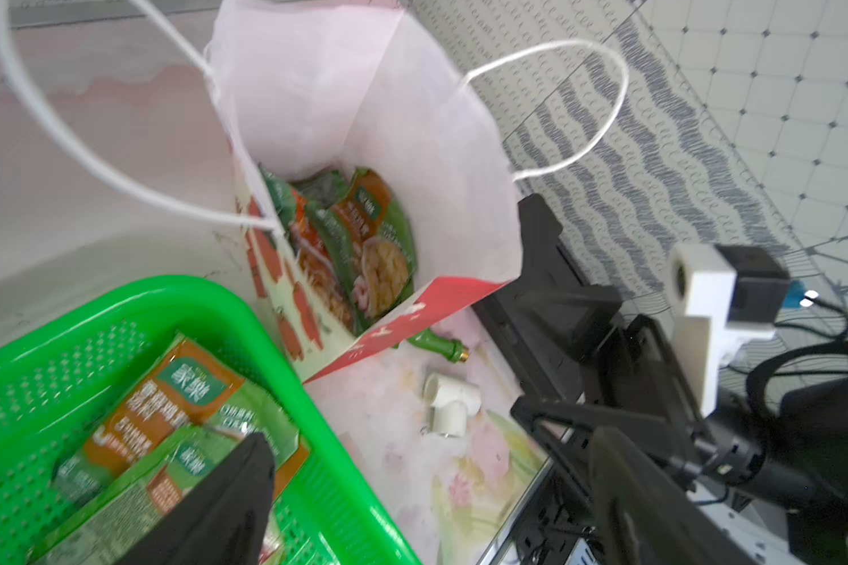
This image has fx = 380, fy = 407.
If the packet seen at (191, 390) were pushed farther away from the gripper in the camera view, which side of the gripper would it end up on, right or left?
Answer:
Left.
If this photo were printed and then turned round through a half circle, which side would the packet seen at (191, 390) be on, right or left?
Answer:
Right.
